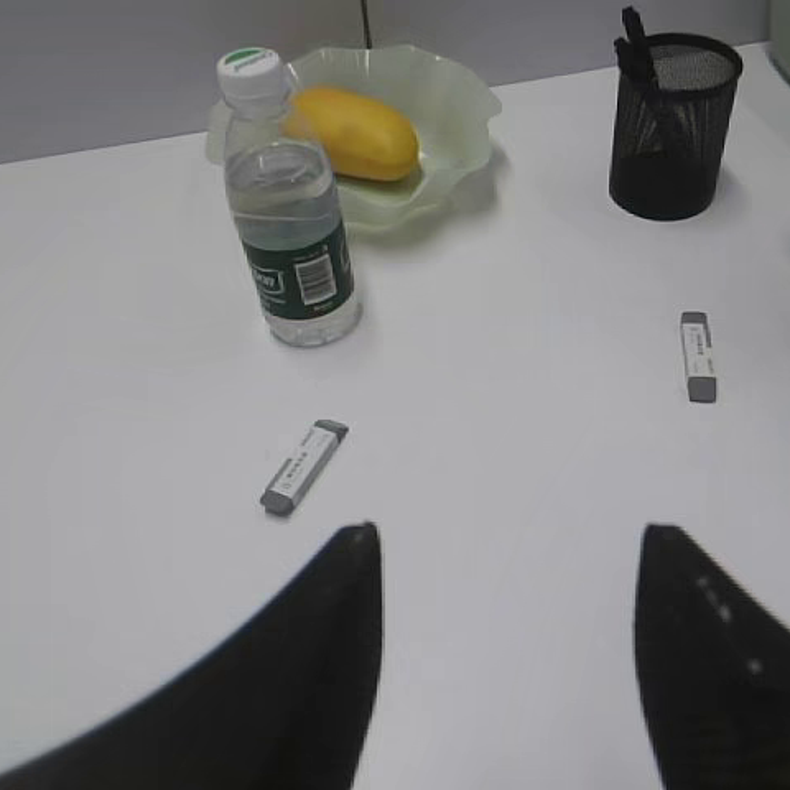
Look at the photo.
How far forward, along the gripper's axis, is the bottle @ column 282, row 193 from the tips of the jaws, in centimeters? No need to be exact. 33cm
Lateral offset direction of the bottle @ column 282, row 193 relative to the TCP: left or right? Left
